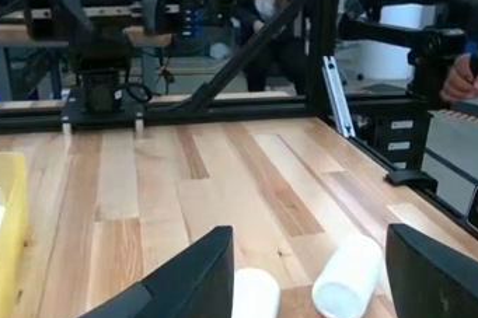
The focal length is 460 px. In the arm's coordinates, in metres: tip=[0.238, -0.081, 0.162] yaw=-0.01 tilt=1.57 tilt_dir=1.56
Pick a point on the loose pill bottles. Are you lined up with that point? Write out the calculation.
Loose pill bottles: at (348, 278)
Spot straight below the gripper: below the picture
Error right in the picture ~ 0.049 m
Error up in the picture ~ 0.185 m
Picture right, in the arm's axes = (cos(yaw), sin(yaw)) = (cos(-0.01), sin(-0.01)) = (1.000, -0.010)
Picture up, in the arm's axes = (-sin(yaw), cos(yaw)) = (0.010, 1.000)
Move = error right * picture right + error up * picture up = 0.049 * (1.000, -0.010) + 0.185 * (0.010, 1.000) = (0.051, 0.185) m
Target = tip + move = (0.238, -0.081) + (0.051, 0.185) = (0.289, 0.104) m
Length of the move = sqrt(0.051**2 + 0.185**2) = 0.192 m
Lined up (within 0.02 m)? 0.192 >= 0.02, so no
